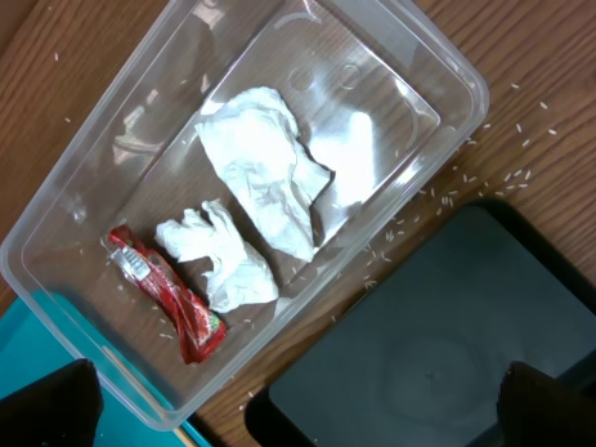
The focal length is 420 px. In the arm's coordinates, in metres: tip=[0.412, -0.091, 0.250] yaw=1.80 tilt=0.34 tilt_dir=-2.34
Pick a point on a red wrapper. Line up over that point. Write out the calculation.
Red wrapper: at (148, 271)
Going straight down, the gripper lands at: (349, 248)
Error right in the picture ≈ -0.180 m
Error up in the picture ≈ -0.041 m
Picture right, in the arm's axes = (cos(yaw), sin(yaw)) = (cos(1.80), sin(1.80)) = (-0.227, 0.974)
Picture up, in the arm's axes = (-sin(yaw), cos(yaw)) = (-0.974, -0.227)
Move = error right · picture right + error up · picture up = -0.180 · (-0.227, 0.974) + (-0.041) · (-0.974, -0.227) = (0.081, -0.166) m
Target = tip + move = (0.412, -0.091) + (0.081, -0.166) = (0.493, -0.257) m
Length of the move = √(0.081² + (-0.166)²) = 0.185 m
Lined up already (within 0.02 m)? 0.185 ≥ 0.02, so no
